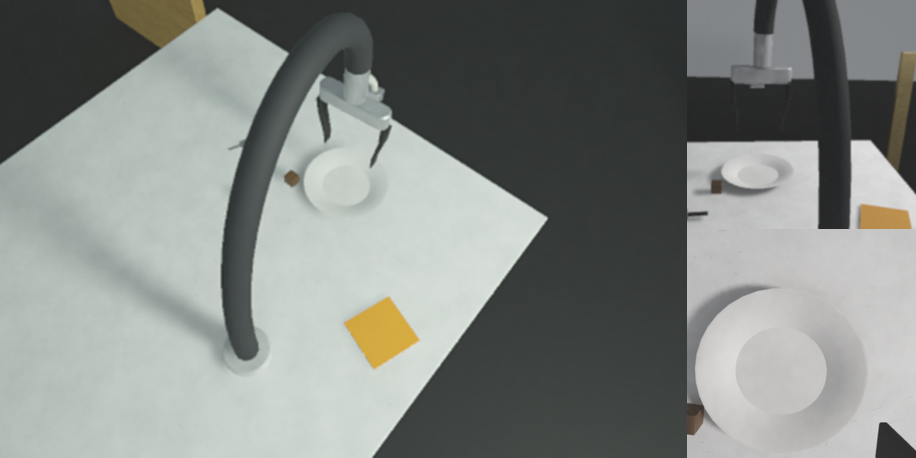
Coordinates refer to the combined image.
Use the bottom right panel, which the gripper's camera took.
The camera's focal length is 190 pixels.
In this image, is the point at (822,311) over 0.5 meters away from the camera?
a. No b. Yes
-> a.
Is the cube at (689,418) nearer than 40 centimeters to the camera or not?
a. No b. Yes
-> b.
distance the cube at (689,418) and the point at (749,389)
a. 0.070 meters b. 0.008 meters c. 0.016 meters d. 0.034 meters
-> a.
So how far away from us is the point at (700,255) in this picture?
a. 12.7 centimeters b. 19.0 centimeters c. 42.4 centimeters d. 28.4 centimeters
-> b.
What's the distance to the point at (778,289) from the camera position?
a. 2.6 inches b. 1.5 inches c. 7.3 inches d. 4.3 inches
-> c.
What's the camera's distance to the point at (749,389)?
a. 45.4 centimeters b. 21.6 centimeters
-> b.
